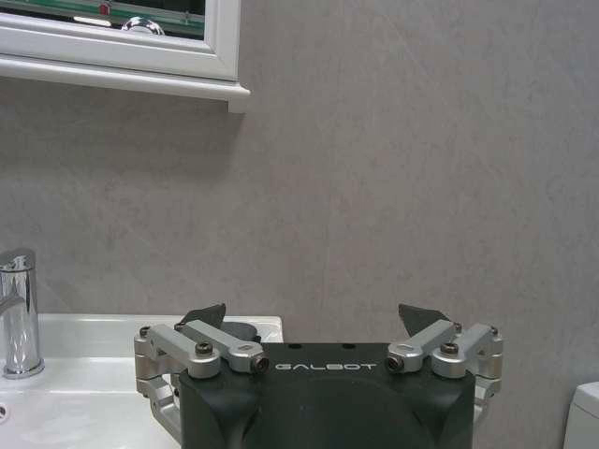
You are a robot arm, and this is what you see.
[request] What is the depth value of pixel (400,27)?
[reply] 66.8 cm
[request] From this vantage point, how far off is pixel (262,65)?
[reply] 63.6 cm
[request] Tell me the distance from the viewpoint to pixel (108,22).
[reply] 53.8 cm
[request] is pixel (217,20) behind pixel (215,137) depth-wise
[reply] No
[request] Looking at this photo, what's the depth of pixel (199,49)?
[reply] 51.7 cm
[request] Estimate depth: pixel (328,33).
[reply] 64.7 cm
